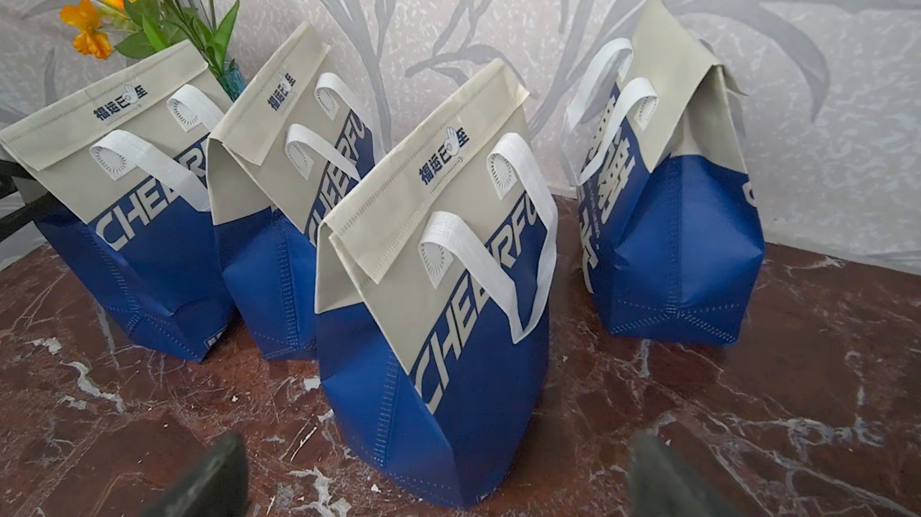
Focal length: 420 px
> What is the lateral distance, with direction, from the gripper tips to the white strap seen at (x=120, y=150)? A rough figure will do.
left: 11 in
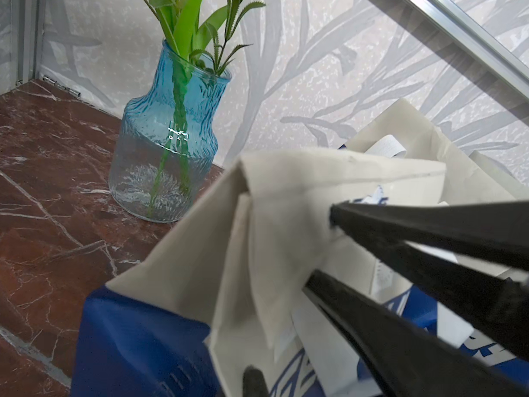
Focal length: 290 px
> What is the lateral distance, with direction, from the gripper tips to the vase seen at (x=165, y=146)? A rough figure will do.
left: 4 in
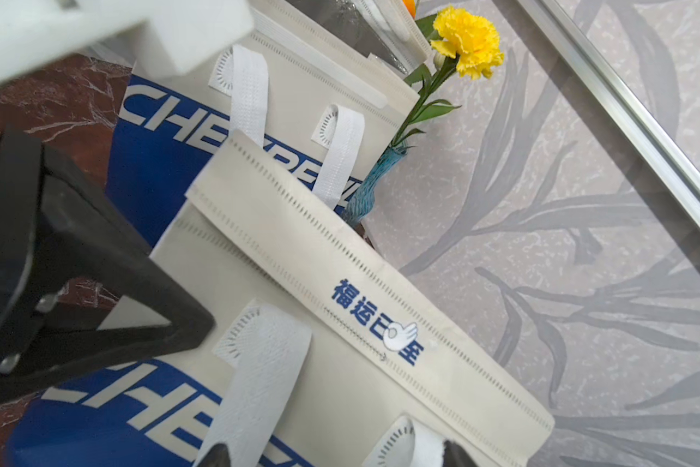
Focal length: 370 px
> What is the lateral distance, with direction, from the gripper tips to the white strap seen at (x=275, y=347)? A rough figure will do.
left: 1 in
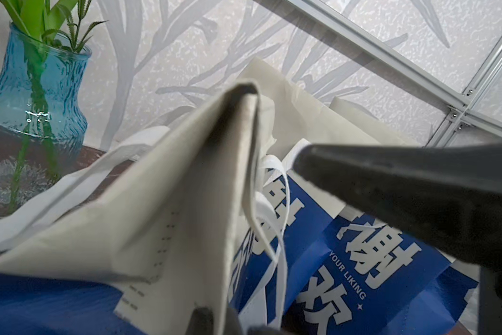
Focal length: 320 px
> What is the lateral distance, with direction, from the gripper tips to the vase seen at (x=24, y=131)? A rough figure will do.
left: 8 in
